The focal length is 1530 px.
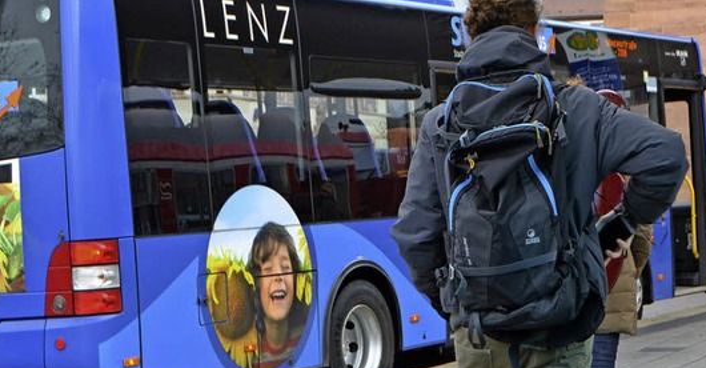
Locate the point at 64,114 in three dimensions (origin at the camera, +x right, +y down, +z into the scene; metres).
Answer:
(-1.57, -0.38, 8.30)

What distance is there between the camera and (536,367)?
4083 millimetres

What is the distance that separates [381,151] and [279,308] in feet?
5.95

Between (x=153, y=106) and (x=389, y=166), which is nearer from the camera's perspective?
(x=153, y=106)

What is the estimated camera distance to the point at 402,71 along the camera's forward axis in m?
11.4

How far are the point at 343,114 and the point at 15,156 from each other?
2.83 m

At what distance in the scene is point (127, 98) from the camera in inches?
335

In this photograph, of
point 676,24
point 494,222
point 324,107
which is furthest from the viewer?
point 676,24

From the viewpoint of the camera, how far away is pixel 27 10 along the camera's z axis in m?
8.43

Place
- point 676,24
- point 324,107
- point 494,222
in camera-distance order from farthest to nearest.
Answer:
point 676,24, point 324,107, point 494,222

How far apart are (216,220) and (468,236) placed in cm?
532

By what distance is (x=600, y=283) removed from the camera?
4.10 m

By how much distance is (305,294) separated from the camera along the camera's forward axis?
9.92 metres

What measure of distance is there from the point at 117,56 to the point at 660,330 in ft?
20.1

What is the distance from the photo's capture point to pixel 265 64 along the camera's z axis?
32.3ft

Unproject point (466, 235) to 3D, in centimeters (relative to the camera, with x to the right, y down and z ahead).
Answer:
(29, 13, 393)

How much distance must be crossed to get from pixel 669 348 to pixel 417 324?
1856mm

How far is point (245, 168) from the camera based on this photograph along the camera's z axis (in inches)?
371

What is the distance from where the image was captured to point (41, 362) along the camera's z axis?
826cm

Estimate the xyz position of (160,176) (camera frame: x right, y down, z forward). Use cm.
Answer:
(-109, -4, 867)

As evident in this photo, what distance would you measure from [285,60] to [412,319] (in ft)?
7.65

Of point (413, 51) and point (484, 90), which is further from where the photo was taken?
point (413, 51)
